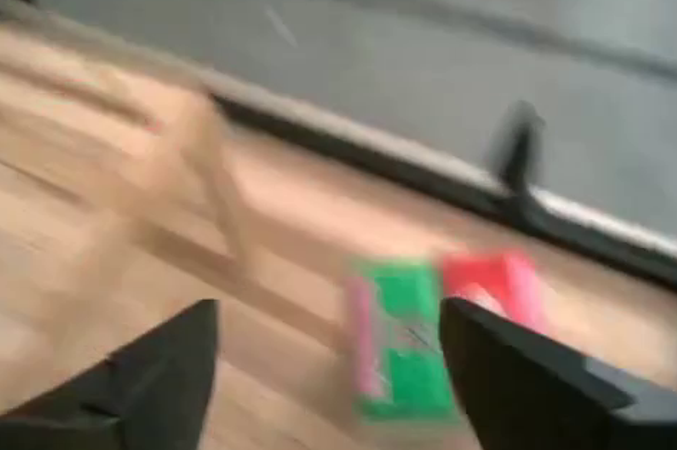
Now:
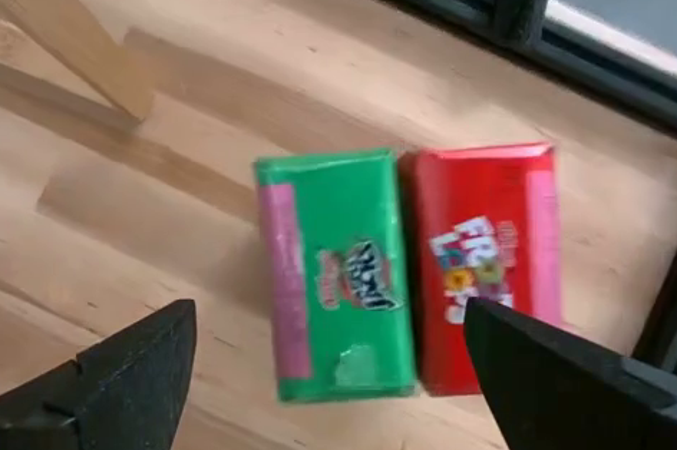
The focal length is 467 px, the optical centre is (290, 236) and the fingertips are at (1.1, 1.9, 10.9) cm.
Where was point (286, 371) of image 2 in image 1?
[371, 398]
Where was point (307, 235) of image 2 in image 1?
[384, 311]
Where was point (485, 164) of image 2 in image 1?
[482, 265]
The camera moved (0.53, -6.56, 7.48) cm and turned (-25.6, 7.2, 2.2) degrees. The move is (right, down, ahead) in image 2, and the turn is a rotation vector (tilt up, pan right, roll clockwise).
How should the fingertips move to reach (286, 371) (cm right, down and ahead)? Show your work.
Same point in image 1: (371, 398)
Lens distortion: small
Without the rotation = (371, 398) rotated by (25.6, -7.2, -2.2) degrees = (310, 180)
Parallax in y = 180 − 371 = -191 px
Pixels from centre = 180 − 236 = -56 px
Depth = (focal length × move down − pixels from centre × move ahead) ÷ parallax = (467 × (-6.56) − (-56) × 7.48) ÷ (-191) = (-3063.52 − (-418.88)) ÷ (-191) = -2644.64 ÷ (-191) = 13.8 cm
Right of the camera = (x − centre x) × depth ÷ focal length = (286 − 290) × 13.8 ÷ 467 = -0.1 cm
Down from the camera = (y − centre y) × depth ÷ focal length = (371 − 236) × 13.8 ÷ 467 = 4.0 cm
From the fingertips = (right, down, depth) − fingertips = (-0.1, 4.0, 13.8) − (1.1, 1.9, 10.9) = (-1.2, 2.1, 2.9) cm
Between the fingers? no
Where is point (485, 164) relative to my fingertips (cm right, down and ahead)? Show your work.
Same point in image 1: (482, 265)
Lens distortion: small
Without the rotation = (482, 265) rotated by (25.6, -7.2, -2.2) degrees = (425, 43)
Parallax in y = 43 − 164 = -121 px
Pixels from centre = 43 − 236 = -193 px
Depth = (focal length × move down − pixels from centre × move ahead) ÷ parallax = (467 × (-6.56) − (-193) × 7.48) ÷ (-121) = (-3063.52 − (-1443.64)) ÷ (-121) = -1619.88 ÷ (-121) = 13.4 cm
Right of the camera = (x − centre x) × depth ÷ focal length = (485 − 290) × 13.4 ÷ 467 = 5.6 cm
Down from the camera = (y − centre y) × depth ÷ focal length = (164 − 236) × 13.4 ÷ 467 = -2.1 cm
From the fingertips = (right, down, depth) − fingertips = (5.6, -2.1, 13.4) − (1.1, 1.9, 10.9) = (4.5, -4.0, 2.5) cm
Between the fingers? no
